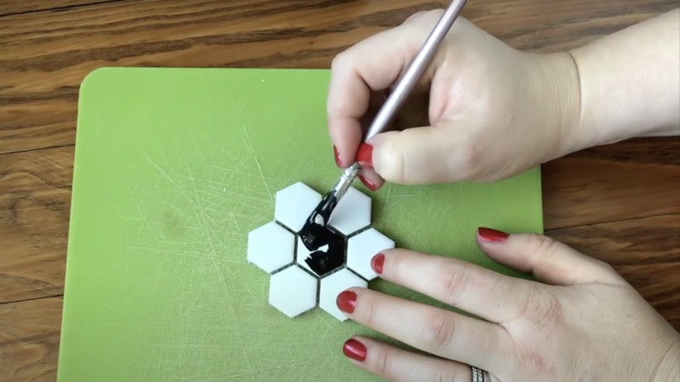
Q1. How far from the camera would you say the flower-shaped tile arrangement is? No need to be exact. Write numbers in words.
A1. Twenty-two inches.

Q2. Where along the depth axis is the spot at pixel (462, 74), counting from the camera? No need to be exact. Write numbers in words.
A2. Twenty inches.

Q3. Tell me the distance from the viewpoint to the spot at pixel (163, 56). No need to be exact. Write numbers in words.
A3. Twenty-three inches.

Q4. For this image, determine the depth of the spot at pixel (302, 187). No need to be exact. Write numbers in words.
A4. Twenty-two inches.

Q5. how far is it the spot at pixel (207, 227) to the flower-shaped tile arrangement @ (333, 255)
No need to be exact. Write numbers in words.
A5. Three inches.

Q6. Could you estimate how far the spot at pixel (207, 227) is from the camera? No need to be exact. Write numbers in words.
A6. Twenty-two inches.

